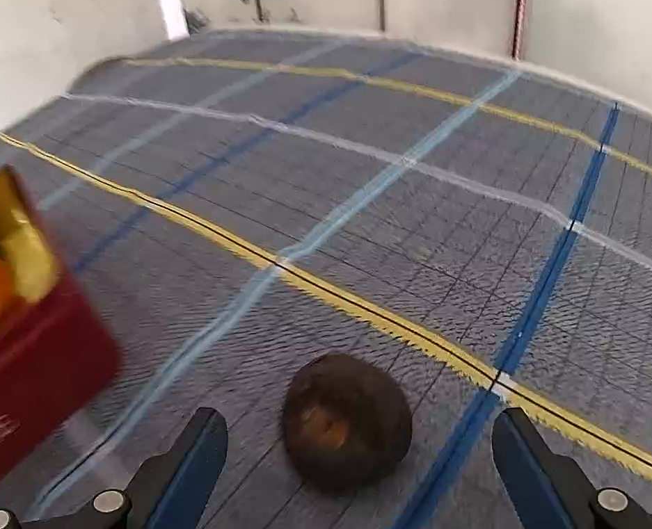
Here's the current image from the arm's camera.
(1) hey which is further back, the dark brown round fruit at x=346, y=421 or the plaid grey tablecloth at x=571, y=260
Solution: The plaid grey tablecloth
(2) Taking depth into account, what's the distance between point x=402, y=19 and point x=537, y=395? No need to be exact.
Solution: Approx. 104 cm
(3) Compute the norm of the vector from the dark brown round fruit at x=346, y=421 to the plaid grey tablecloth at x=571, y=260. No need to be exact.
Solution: Approx. 13 cm
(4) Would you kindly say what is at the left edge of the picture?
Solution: A red container
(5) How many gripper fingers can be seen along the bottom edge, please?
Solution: Two gripper fingers
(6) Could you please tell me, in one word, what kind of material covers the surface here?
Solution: Fabric
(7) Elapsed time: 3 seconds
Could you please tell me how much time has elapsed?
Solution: 3 seconds
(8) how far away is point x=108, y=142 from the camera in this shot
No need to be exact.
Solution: Approx. 33 cm
